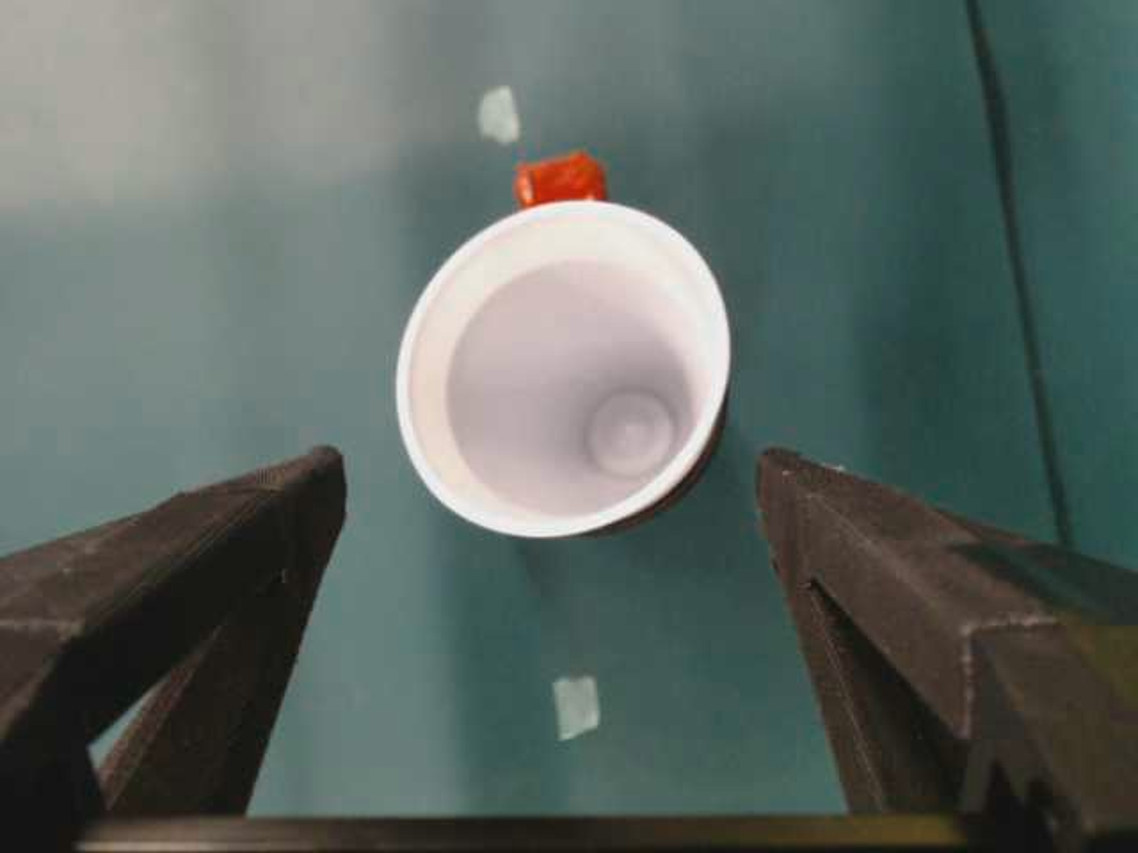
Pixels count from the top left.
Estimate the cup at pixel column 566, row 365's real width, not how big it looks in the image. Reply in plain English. Around 75 millimetres, I'd say.
